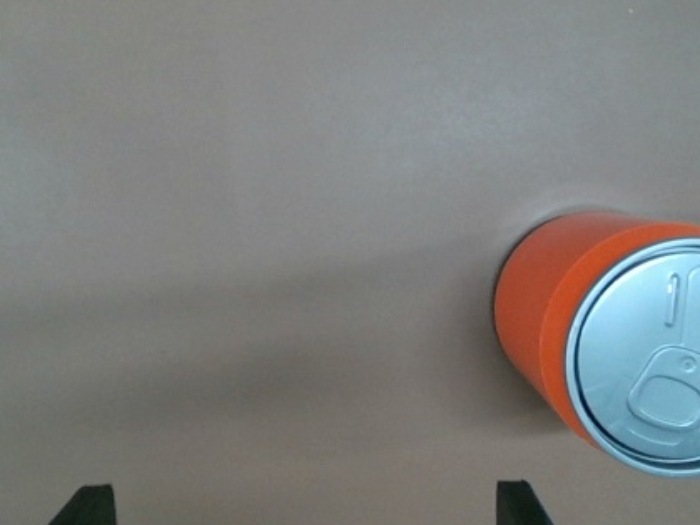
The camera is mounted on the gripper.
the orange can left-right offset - right: 224 millimetres
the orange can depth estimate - 432 millimetres
